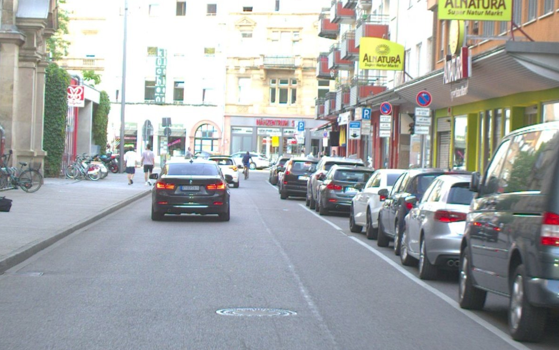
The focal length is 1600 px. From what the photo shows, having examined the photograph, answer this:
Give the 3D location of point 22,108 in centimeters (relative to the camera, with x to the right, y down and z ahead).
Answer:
(-874, -226, 5439)

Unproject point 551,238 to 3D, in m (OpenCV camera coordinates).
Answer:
(2.29, 0.53, 13.58)

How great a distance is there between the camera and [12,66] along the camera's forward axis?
5436 centimetres

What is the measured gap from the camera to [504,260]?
614 inches

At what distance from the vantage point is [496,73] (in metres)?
40.3

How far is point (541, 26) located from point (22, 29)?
20571 millimetres

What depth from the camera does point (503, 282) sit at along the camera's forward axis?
1573 centimetres

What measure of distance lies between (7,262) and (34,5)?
119 feet

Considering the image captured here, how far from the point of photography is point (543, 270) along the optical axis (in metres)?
13.8

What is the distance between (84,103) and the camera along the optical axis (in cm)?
7740

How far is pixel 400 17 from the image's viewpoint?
7772cm

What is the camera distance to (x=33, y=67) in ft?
182

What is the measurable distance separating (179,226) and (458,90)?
1785cm

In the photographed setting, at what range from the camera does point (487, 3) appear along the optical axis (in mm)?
35334

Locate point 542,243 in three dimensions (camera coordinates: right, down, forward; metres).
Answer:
(2.27, 0.59, 13.89)
